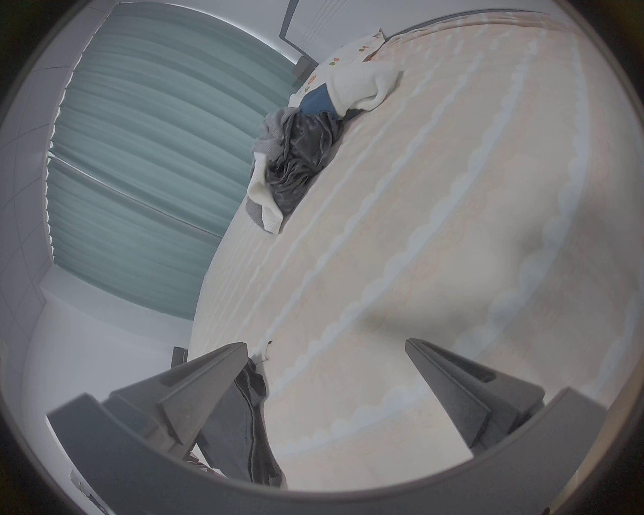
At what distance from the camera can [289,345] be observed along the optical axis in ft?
0.626

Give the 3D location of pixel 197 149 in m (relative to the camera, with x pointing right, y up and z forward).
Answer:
(-1.026, 0.900, 1.101)

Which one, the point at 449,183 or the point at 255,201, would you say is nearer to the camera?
the point at 449,183

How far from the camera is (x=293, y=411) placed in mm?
146

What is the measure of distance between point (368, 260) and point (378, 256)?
1.1cm

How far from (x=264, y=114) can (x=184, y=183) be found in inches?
35.81

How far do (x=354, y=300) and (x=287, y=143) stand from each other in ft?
0.922

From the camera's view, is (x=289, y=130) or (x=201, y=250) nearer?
(x=289, y=130)

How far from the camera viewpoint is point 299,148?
273 mm

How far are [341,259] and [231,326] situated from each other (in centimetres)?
35.1

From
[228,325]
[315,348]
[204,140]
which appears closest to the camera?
[315,348]

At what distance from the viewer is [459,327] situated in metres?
0.081

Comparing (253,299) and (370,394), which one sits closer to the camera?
(370,394)

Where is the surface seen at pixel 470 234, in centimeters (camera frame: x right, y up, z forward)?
(9.8, 1.5, 9.3)

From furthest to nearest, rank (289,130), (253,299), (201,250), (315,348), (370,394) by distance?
(201,250) > (253,299) > (289,130) > (315,348) > (370,394)

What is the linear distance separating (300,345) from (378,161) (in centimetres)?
23.3

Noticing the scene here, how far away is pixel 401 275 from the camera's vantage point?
0.124m

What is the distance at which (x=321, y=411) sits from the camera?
4.83 inches

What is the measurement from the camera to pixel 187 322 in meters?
2.142

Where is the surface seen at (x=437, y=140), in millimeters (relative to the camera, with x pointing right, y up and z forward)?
(115, 116, 132)

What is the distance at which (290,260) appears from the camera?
0.260 metres

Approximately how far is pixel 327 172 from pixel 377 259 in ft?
0.664

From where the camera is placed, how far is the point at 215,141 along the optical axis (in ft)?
3.686
